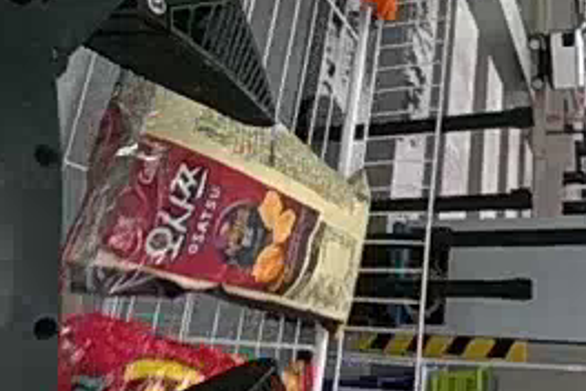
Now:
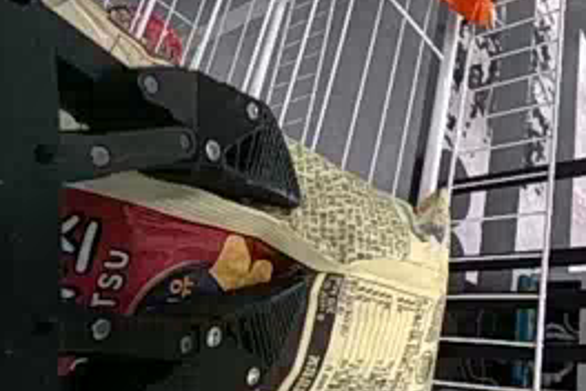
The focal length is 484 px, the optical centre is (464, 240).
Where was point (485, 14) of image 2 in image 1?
[392, 9]
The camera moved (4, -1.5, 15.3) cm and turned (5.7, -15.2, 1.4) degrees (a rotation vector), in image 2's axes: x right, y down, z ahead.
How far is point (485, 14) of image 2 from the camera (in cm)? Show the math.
Same point in image 1: (392, 9)
Lens distortion: small
Without the rotation = (392, 9) rotated by (-5.7, 15.2, -1.4) degrees = (517, 67)
Shift in y = 67 - 14 = 53 px
Pixels from centre = 67 - 240 = -173 px
Depth = (focal length · move down - pixels from centre · move ahead) / shift = (484 · (-1.5) - (-173) · 15.3) / 53 = (-726 - (-2646.9)) / 53 = 1920.9 / 53 = 36.2 cm
